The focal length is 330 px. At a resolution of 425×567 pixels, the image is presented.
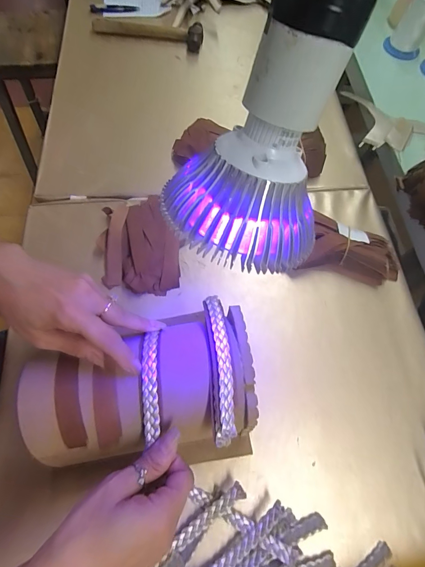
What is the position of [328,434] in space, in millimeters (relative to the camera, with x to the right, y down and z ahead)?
(133, 171, 393)

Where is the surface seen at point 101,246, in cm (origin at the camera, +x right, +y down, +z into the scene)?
(-15.2, -5.2, 44.2)

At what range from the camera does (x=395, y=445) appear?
1.294 ft

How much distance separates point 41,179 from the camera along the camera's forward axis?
49.2cm

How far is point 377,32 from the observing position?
66.2 cm

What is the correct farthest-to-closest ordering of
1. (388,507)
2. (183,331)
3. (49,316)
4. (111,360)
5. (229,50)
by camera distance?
1. (229,50)
2. (388,507)
3. (183,331)
4. (111,360)
5. (49,316)

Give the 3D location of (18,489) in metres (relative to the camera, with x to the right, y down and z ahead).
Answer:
(-0.197, 0.207, 0.351)

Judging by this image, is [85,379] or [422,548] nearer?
[85,379]

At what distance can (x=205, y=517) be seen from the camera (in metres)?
0.346

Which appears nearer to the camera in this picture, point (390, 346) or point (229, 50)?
point (390, 346)

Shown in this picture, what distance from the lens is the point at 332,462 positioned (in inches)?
15.07

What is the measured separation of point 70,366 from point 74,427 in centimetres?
4.9

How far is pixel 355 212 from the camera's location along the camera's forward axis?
0.513m

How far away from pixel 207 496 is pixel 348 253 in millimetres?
328

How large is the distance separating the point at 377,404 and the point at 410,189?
302mm

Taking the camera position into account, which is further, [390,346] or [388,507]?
[390,346]

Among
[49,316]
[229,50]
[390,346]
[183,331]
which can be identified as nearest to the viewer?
[49,316]

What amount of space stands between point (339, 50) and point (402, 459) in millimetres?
429

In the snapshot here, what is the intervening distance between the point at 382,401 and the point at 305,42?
1.346ft

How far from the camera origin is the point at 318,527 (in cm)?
35.2

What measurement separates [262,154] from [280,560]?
372 mm

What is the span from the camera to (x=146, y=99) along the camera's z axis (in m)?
0.628

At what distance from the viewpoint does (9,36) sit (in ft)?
2.907
